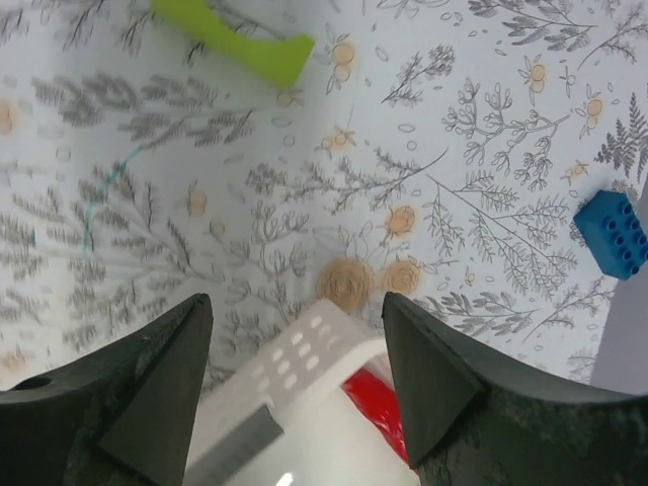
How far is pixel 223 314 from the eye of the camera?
25.9cm

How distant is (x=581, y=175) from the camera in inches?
13.03

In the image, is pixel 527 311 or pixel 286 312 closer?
pixel 286 312

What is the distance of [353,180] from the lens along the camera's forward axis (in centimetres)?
26.9

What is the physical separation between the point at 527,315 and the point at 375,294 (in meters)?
0.135

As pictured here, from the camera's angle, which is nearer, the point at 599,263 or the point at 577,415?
the point at 577,415

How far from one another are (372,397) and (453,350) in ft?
0.691

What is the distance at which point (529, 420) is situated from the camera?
5.6 centimetres

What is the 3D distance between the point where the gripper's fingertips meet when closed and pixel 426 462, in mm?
66

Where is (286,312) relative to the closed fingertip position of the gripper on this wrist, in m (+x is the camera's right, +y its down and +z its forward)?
(-0.014, 0.023, 0.124)

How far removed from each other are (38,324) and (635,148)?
42.2 centimetres

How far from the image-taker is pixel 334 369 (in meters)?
0.198

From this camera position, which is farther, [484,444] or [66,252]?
[66,252]

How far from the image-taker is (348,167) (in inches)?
10.45

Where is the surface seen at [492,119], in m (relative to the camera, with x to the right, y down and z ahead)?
(0.110, -0.081, 0.293)

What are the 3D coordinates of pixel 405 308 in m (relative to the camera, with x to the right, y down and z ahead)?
(0.023, 0.018, 0.125)

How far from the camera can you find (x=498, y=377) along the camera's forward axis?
77mm

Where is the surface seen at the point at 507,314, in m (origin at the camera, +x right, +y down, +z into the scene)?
(0.139, 0.054, 0.338)

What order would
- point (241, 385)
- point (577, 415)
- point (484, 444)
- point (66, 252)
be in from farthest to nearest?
point (241, 385)
point (66, 252)
point (484, 444)
point (577, 415)

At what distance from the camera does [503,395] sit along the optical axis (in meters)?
0.066

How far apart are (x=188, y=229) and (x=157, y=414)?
16.0 centimetres

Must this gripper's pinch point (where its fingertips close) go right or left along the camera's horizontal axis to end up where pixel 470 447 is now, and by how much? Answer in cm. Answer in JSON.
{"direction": "right", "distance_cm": 3.4}

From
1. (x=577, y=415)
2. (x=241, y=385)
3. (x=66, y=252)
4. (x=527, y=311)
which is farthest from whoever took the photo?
(x=527, y=311)

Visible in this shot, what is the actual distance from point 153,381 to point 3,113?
0.183m

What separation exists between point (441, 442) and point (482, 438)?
2.2 centimetres

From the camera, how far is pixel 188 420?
0.384 ft

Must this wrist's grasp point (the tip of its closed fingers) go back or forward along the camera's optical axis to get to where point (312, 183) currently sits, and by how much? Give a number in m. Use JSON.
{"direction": "forward", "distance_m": 0.111}
